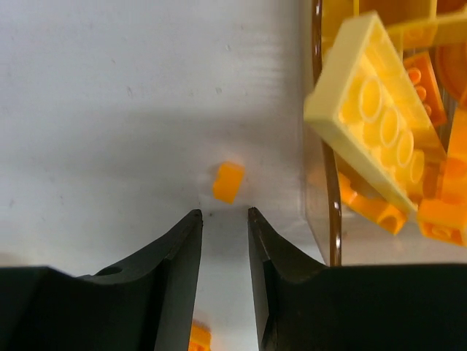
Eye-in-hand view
To be level with the tiny orange brick @ [228, 180], the gripper must still advance 1.0 centimetres.
The pale yellow plate @ [372, 95] has a depth from the camera of 8.3 centimetres.
With respect to the fingers, the pale yellow plate @ [372, 95] is located on the right.
Measured sideways from the fingers, the position of the tiny orange brick @ [228, 180] is 0.2 centimetres to the right.
